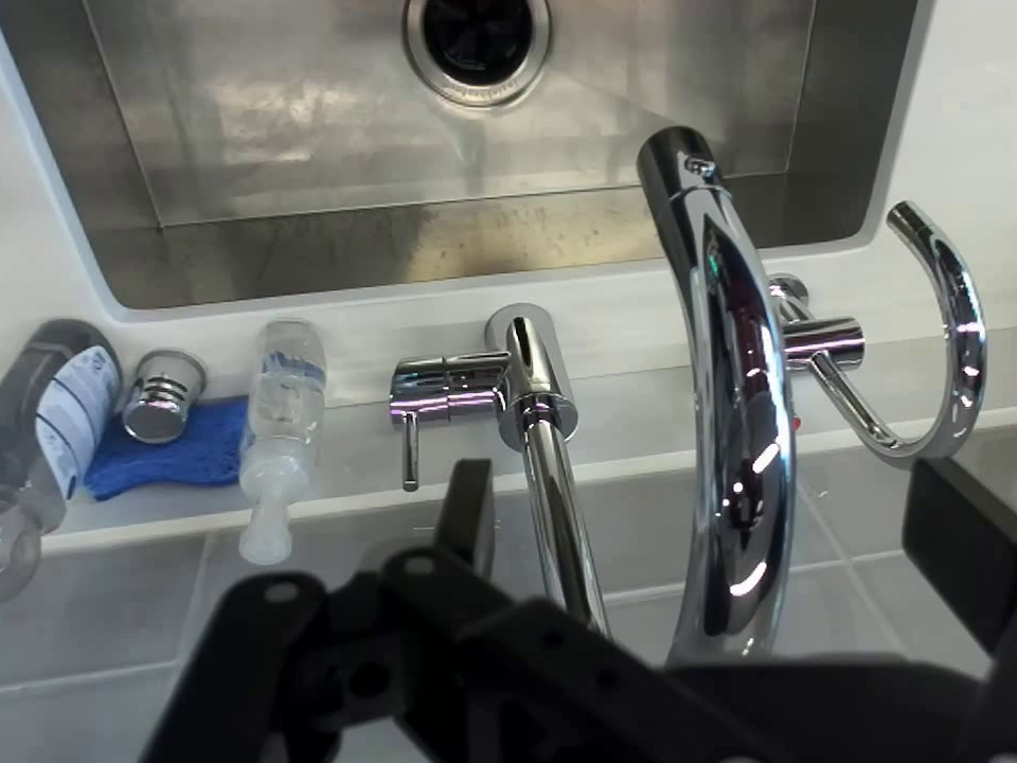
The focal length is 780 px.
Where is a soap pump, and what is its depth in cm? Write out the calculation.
Location: (283, 424)
Edges: (243, 437), (316, 448)
Size in pixels = √((316 - 243)² + (448 - 437)²) = 74 px
Physical size ≈ 4.8 cm
Distance = focal length × physical size / size in pixels = 780 × 4.8 / 74 = 50.6 cm
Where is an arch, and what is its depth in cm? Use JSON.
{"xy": [738, 424], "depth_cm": 22.7}
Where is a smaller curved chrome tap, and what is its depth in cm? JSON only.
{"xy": [961, 339], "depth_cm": 38.4}
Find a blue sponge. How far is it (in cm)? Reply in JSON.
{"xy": [177, 445], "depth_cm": 52.7}
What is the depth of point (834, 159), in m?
0.656
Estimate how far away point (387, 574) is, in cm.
11.3
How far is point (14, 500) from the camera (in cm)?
41.1
